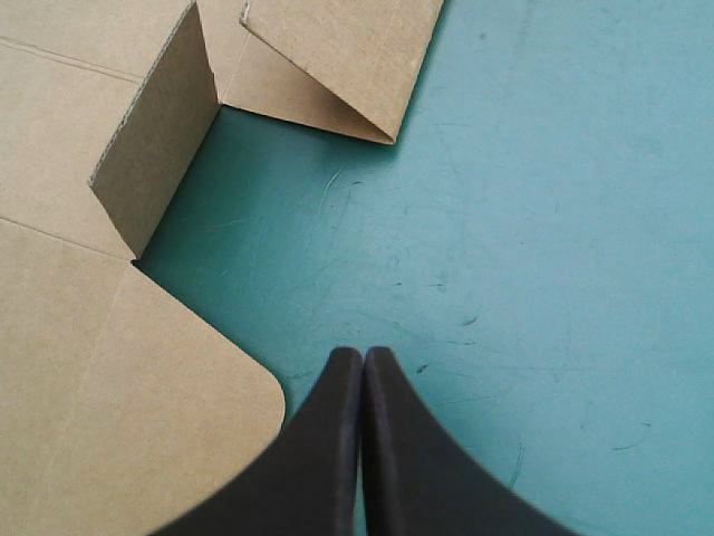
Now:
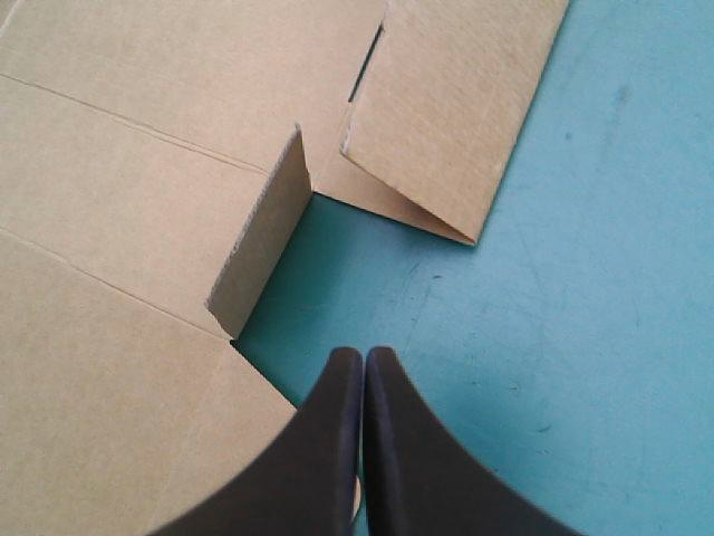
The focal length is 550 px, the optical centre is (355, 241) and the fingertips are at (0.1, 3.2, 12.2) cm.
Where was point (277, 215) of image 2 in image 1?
[176, 107]
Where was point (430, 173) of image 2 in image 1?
[342, 58]
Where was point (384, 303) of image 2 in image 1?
[302, 213]
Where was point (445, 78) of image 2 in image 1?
out of view
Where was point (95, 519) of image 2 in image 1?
out of view
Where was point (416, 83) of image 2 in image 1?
out of view
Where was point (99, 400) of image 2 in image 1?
out of view
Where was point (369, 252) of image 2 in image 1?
[285, 164]
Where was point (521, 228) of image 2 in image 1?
[440, 128]
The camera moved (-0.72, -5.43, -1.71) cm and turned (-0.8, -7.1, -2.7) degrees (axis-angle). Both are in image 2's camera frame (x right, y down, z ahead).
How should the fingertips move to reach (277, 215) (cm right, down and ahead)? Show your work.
In image 1: (176, 107)
Lens distortion: small
With the camera's turn undone = (176, 107) rotated by (0.8, 7.1, 2.7) degrees = (255, 97)
Shift in y = 97 - 215 = -118 px
Pixels from centre = 97 - 241 = -144 px
Depth = (focal length × move down - pixels from centre × move ahead) / shift = (550 × (-5.43) - (-144) × (-1.71)) / (-118) = (-2986.5 - 246.24) / (-118) = -3232.74 / (-118) = 27.4 cm
Right of the camera = (x - centre x) × depth / focal length = (277 - 355) × 27.4 / 550 = -3.9 cm
Down from the camera = (y - centre y) × depth / focal length = (215 - 241) × 27.4 / 550 = -1.3 cm
From the fingertips = (right, down, depth) - fingertips = (-3.9, -1.3, 27.4) - (0.1, 3.2, 12.2) = (-4.0, -4.5, 15.2) cm
Would the fingertips close on that exact spot? no
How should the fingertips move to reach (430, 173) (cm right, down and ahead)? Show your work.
In image 1: (342, 58)
Lens distortion: small
With the camera's turn undone = (342, 58) rotated by (0.8, 7.1, 2.7) degrees = (419, 50)
Shift in y = 50 - 173 = -123 px
Pixels from centre = 50 - 241 = -191 px
Depth = (focal length × move down - pixels from centre × move ahead) / shift = (550 × (-5.43) - (-191) × (-1.71)) / (-123) = (-2986.5 - 326.61) / (-123) = -3313.11 / (-123) = 26.9 cm
Right of the camera = (x - centre x) × depth / focal length = (430 - 355) × 26.9 / 550 = 3.7 cm
Down from the camera = (y - centre y) × depth / focal length = (173 - 241) × 26.9 / 550 = -3.3 cm
From the fingertips = (right, down, depth) - fingertips = (3.7, -3.3, 26.9) - (0.1, 3.2, 12.2) = (3.6, -6.5, 14.7) cm
Would the fingertips close on that exact spot? no
